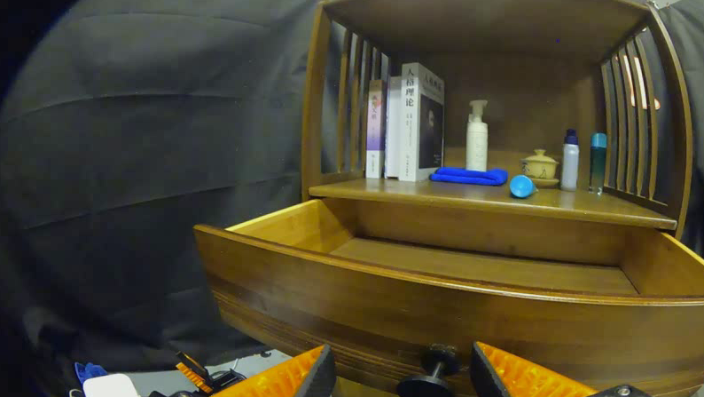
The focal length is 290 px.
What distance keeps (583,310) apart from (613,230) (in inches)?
13.97

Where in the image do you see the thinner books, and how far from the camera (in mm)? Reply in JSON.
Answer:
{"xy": [375, 129], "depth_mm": 572}

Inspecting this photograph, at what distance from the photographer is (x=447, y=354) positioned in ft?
0.43

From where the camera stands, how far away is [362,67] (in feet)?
1.84

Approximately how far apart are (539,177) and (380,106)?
0.35m

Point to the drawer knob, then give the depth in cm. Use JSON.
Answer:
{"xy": [430, 387], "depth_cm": 11.5}

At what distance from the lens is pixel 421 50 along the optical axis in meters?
0.62

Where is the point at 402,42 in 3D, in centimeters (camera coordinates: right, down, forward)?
(9.9, -42.0, 57.7)

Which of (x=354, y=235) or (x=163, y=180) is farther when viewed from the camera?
(x=163, y=180)

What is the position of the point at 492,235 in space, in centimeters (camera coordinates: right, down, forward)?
(21.8, 6.4, 41.3)

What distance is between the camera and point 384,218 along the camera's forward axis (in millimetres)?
500

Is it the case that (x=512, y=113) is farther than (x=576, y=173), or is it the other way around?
(x=512, y=113)

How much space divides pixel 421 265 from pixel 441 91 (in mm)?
461

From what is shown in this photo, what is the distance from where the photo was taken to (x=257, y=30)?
0.92m

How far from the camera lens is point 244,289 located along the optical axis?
8.92 inches

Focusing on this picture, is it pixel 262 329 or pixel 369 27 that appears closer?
pixel 262 329

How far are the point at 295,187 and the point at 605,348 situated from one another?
3.463 feet

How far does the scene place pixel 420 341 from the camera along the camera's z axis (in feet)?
0.47

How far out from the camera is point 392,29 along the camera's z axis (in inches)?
20.09

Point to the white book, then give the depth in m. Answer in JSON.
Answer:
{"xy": [418, 122], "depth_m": 0.515}
